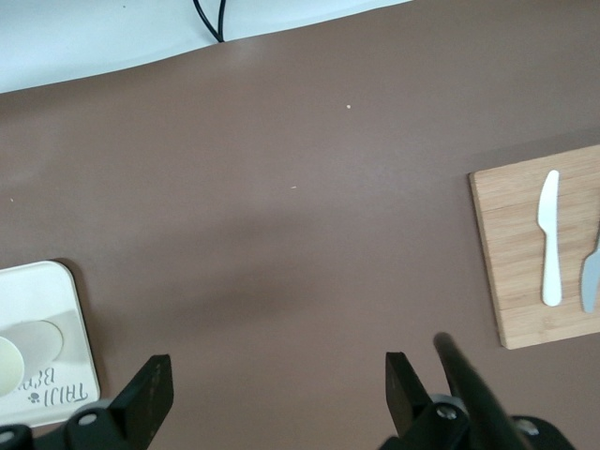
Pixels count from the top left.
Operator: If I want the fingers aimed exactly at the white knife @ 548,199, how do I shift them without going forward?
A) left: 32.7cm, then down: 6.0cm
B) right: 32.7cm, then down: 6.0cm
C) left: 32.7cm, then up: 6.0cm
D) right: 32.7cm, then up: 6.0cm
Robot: D
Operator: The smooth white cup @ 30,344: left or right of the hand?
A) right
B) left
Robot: B
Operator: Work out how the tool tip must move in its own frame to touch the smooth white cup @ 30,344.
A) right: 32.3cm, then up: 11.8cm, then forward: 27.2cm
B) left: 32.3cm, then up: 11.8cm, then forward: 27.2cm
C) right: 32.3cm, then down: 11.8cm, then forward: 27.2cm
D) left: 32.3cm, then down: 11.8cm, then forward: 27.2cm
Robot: D
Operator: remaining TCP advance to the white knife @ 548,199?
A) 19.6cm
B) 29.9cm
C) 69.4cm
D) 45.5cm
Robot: B
